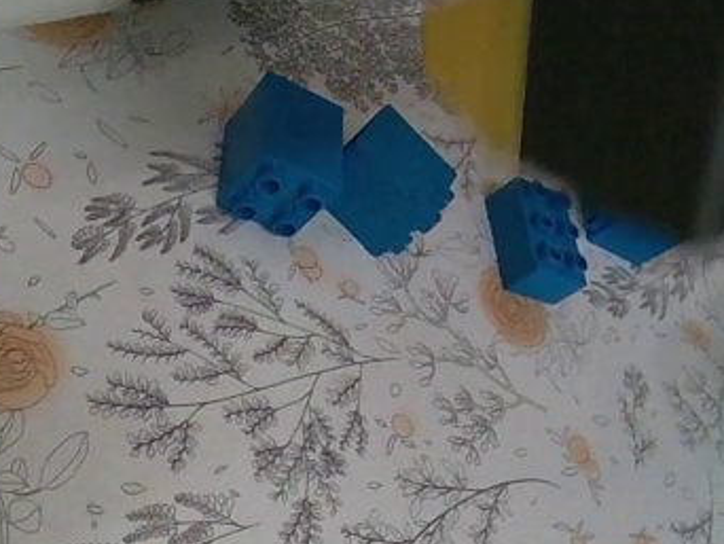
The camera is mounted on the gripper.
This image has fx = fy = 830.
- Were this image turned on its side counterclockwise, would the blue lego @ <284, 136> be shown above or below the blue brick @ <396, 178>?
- below
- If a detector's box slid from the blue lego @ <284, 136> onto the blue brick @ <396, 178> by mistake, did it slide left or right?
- right
